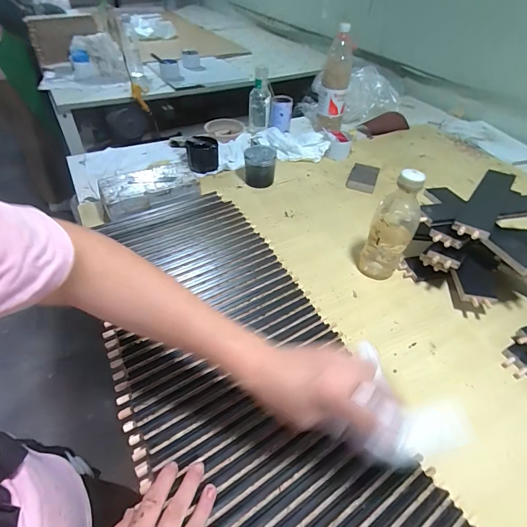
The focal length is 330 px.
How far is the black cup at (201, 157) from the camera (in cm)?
91.2
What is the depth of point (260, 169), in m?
0.811
